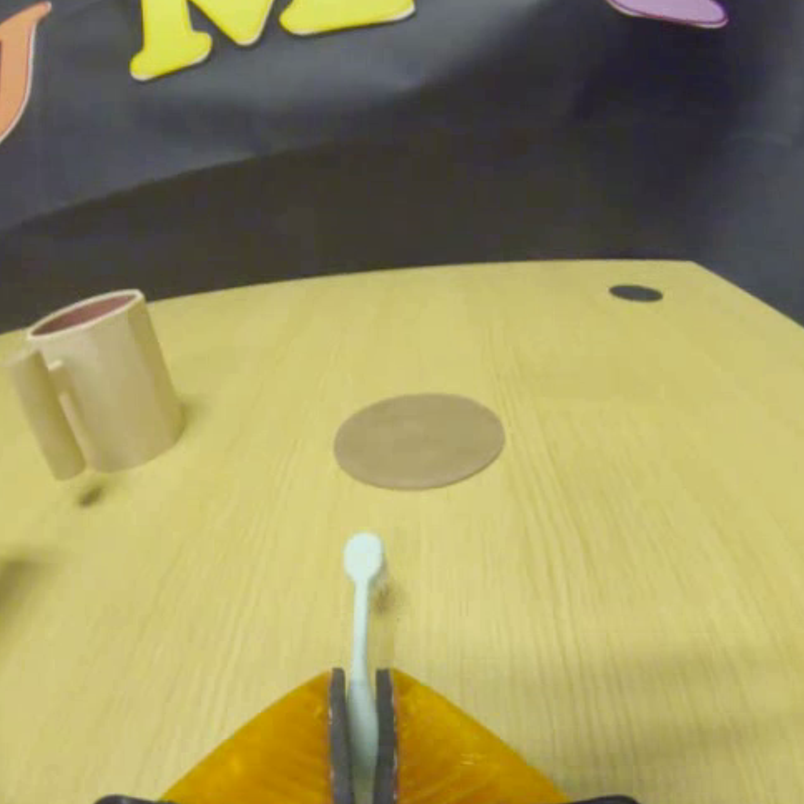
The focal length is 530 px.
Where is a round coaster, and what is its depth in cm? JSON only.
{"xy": [422, 439], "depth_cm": 29.2}
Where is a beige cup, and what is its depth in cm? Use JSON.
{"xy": [90, 369], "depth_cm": 27.4}
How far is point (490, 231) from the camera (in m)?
0.555
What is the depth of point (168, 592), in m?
0.216
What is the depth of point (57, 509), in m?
0.281
